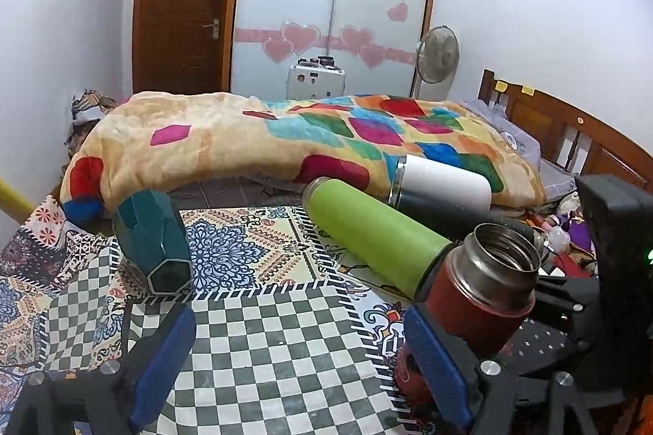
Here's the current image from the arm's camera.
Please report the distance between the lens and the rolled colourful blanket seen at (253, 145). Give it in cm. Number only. 55.1
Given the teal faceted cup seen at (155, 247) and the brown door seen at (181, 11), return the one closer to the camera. teal faceted cup
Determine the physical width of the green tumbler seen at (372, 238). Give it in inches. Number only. 2.3
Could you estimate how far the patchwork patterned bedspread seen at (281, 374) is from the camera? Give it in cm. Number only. 19.2
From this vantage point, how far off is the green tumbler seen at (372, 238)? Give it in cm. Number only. 26.9
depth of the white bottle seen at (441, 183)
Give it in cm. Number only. 34.1
